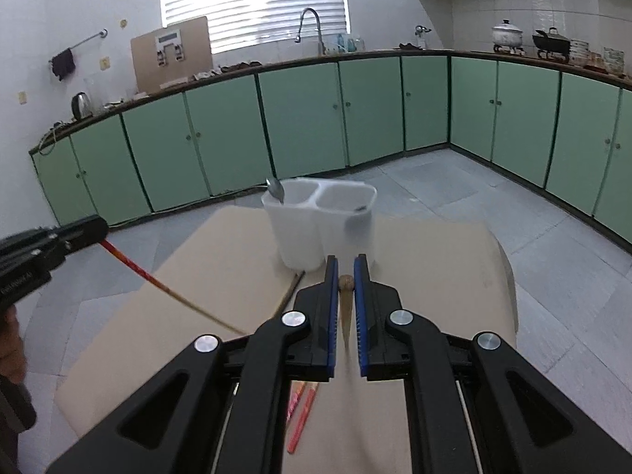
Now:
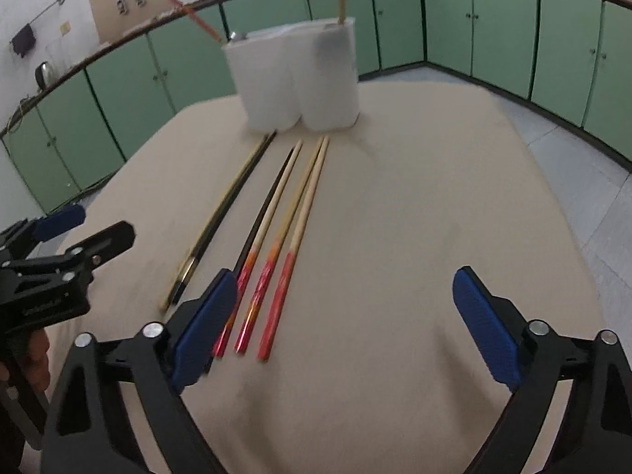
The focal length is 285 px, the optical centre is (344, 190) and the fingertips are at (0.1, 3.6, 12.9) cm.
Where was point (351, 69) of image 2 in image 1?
[371, 238]
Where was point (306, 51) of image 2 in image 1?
[335, 226]
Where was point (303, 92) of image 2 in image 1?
[329, 249]
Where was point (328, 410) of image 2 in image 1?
out of view
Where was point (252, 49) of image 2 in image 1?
[286, 215]
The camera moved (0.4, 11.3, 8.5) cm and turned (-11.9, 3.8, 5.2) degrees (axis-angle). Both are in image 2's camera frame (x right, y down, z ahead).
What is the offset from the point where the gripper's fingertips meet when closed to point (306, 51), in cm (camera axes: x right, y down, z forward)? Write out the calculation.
In image 1: (335, 226)
Lens distortion: too large to triangulate
Depth by eye ≈ 26.0 cm
Right of the camera ≈ -3.9 cm
Down from the camera ≈ -13.9 cm
Offset = (right, down, depth) - fingertips = (-3.9, -13.9, 26.0) - (0.1, 3.6, 12.9) = (-4.0, -17.5, 13.1) cm
Would closing now pinch that exact spot? no
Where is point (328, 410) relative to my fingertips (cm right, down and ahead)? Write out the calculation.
In image 1: out of view, so can't triangulate
Depth by eye ≈ 11.2 cm
Right of the camera ≈ -0.8 cm
Down from the camera ≈ 11.1 cm
Offset = (right, down, depth) - fingertips = (-0.8, 11.1, 11.2) - (0.1, 3.6, 12.9) = (-0.9, 7.5, -1.7) cm
Would closing now pinch that exact spot? no
